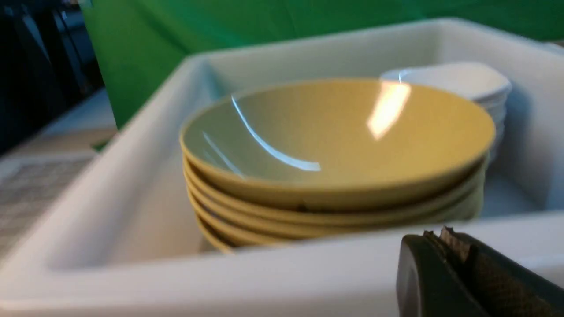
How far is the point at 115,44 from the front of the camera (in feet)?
1.967

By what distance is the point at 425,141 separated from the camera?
0.311 metres

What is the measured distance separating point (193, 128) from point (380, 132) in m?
0.161

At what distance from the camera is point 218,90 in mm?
585

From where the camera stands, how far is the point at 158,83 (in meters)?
0.627

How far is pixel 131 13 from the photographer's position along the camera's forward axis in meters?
0.585

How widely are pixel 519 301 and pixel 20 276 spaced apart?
0.174 metres

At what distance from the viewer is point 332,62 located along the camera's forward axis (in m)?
0.576

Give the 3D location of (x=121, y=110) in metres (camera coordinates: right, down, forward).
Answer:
(-0.260, -0.085, 0.639)

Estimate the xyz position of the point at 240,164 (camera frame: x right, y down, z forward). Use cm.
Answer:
(-3.6, 0.0, 33.4)

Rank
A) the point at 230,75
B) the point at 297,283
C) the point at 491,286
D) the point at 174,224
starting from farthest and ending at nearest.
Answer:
the point at 230,75 → the point at 174,224 → the point at 297,283 → the point at 491,286

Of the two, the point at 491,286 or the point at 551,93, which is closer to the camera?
the point at 491,286

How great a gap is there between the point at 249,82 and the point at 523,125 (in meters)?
0.353

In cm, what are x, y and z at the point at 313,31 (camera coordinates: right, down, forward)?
(4.5, -19.9, 60.3)

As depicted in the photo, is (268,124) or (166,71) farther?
(166,71)

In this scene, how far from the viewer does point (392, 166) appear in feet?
1.076

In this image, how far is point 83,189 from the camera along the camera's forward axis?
0.236m

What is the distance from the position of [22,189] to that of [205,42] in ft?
1.078

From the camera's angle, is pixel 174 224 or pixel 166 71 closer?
pixel 174 224

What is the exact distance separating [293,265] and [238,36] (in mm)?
522

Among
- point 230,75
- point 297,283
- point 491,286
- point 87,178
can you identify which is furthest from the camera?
point 230,75

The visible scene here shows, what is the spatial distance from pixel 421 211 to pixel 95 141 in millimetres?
598

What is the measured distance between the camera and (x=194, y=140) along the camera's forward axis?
29.1 centimetres
